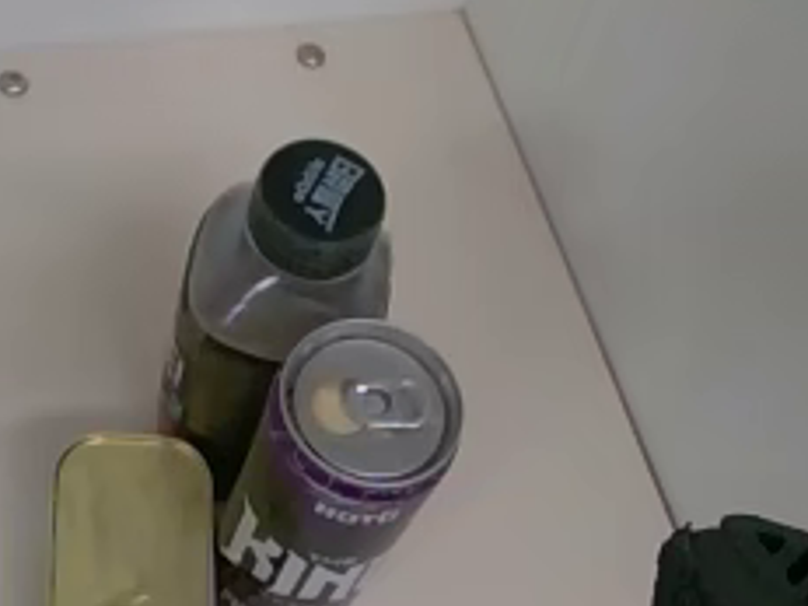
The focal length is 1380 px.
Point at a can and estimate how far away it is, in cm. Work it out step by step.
Location: (334, 492)
Opposite edges: (252, 449), (402, 533)
Span in the image = √((402 − 252)² + (533 − 449)²) = 172 px
Actual span ≈ 5.1 cm
Depth = focal length × actual span ÷ span in the image = 1380 × 5.1 ÷ 172 = 40.9 cm
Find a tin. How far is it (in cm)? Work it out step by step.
Location: (131, 579)
Opposite edges: (50, 586), (215, 586)
Span in the image = 215 − 50 = 165 px
Actual span ≈ 5.6 cm
Depth = focal length × actual span ÷ span in the image = 1380 × 5.6 ÷ 165 = 46.8 cm
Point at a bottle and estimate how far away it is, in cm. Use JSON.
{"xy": [267, 299], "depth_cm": 42.7}
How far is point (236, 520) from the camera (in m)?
0.454
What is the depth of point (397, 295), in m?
0.600
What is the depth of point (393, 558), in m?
0.547
